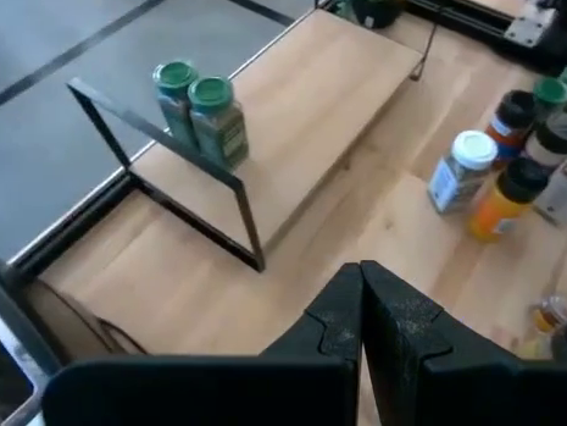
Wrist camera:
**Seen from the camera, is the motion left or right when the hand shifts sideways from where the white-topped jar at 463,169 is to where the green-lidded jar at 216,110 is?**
left

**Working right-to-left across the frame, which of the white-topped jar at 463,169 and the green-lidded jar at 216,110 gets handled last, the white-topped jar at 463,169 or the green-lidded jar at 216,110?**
the green-lidded jar

